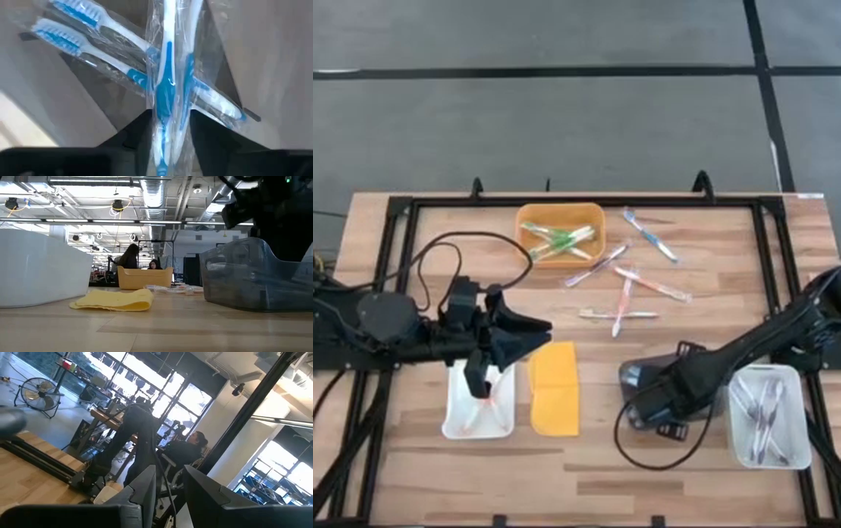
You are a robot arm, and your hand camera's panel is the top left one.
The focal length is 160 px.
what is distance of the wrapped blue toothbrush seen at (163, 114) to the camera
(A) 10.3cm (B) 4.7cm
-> A
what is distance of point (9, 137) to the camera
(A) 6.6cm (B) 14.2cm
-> B
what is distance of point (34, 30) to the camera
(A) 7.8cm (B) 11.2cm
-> B
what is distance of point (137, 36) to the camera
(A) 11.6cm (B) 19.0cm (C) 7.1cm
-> A
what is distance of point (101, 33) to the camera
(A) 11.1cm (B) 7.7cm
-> A
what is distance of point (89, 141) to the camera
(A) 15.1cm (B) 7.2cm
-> A
